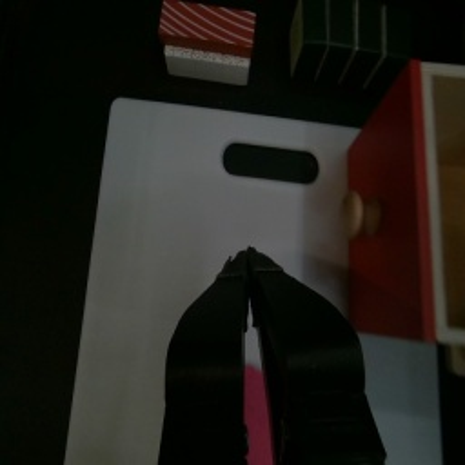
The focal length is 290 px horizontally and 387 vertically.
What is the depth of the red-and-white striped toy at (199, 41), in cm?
21.6
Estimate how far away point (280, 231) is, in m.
0.210
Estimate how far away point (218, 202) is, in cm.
21.2
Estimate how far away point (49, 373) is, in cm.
19.4
